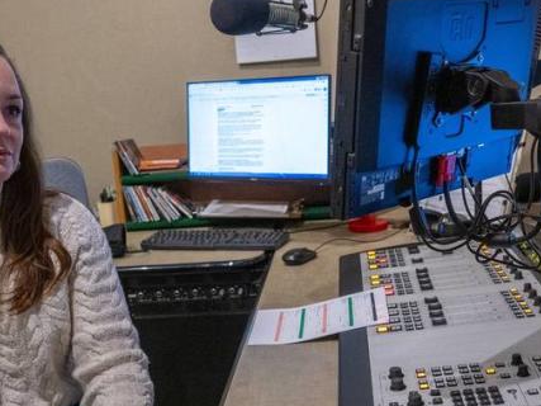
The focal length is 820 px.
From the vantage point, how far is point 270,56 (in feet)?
9.34

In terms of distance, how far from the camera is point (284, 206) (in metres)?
2.57

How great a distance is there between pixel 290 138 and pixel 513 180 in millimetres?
688

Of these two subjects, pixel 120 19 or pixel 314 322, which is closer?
pixel 314 322

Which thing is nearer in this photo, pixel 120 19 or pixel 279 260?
pixel 279 260

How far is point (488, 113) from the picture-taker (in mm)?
1457

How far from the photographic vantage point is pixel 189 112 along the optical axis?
8.86 feet

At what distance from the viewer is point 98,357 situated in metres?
1.45

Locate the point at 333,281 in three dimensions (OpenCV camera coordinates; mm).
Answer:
(143, 177, 1855)

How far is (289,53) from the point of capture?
9.32 ft

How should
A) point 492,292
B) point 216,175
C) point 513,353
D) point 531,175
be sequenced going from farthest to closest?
point 216,175, point 531,175, point 492,292, point 513,353

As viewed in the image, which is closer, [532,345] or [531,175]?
[532,345]

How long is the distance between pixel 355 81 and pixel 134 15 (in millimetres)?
1867

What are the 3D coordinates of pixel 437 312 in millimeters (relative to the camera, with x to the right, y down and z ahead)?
(297, 195, 1451)

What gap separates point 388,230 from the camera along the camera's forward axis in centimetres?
232

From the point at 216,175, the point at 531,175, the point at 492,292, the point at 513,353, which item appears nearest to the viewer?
the point at 513,353

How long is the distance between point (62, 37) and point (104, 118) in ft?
1.02

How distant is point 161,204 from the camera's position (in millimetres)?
2685

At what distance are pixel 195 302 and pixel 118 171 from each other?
0.58 metres

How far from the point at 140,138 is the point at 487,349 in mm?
1955

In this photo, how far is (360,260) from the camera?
191 cm

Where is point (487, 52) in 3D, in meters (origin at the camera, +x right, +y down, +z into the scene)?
(0.36, -0.25, 1.38)

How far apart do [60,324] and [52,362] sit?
0.07 metres
